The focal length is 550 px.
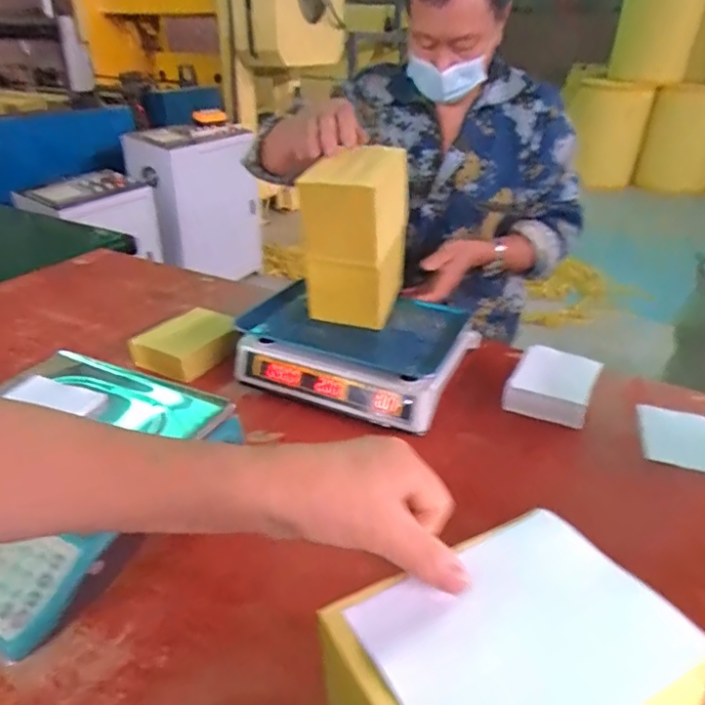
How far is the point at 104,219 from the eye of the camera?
2.316m

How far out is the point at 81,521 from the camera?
0.301m

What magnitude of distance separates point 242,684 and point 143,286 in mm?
929

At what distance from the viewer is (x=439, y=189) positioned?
3.510 ft

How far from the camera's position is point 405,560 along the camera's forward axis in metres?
0.295

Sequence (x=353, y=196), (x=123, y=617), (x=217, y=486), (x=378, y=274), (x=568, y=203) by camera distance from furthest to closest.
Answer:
(x=568, y=203), (x=378, y=274), (x=353, y=196), (x=123, y=617), (x=217, y=486)

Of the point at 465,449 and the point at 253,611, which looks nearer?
the point at 253,611

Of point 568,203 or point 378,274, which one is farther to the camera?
point 568,203

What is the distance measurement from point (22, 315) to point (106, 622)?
754 millimetres

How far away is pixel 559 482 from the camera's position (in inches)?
28.72

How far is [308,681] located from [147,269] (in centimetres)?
97.6

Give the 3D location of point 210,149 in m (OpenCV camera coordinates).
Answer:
(-0.641, -0.914, 2.487)

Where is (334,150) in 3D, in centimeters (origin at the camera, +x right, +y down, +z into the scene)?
(-2.7, -29.9, 81.9)

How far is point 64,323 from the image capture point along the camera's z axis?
1040mm

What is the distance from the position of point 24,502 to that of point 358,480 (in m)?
0.177

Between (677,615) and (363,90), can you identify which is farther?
(363,90)

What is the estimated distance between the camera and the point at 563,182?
3.460 ft

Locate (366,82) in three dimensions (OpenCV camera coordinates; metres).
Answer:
(0.028, -0.542, 1.107)

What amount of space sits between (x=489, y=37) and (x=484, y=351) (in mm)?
535

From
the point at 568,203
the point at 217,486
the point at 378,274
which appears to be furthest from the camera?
the point at 568,203

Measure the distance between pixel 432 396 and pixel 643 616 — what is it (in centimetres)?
48.1

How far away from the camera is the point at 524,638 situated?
0.954 feet

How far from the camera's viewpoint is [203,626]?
52.8 centimetres
